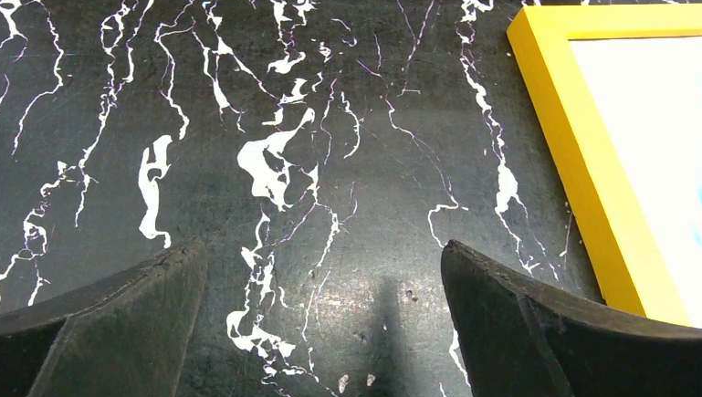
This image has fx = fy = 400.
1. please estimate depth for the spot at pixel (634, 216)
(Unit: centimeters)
19.5 centimeters
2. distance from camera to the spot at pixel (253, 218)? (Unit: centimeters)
18.3 centimeters
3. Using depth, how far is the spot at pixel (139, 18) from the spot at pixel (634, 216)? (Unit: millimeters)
276 millimeters
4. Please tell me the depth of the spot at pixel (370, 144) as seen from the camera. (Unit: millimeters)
207 millimeters
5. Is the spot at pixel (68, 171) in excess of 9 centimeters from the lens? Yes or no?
yes
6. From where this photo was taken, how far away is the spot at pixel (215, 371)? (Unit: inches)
6.2 inches
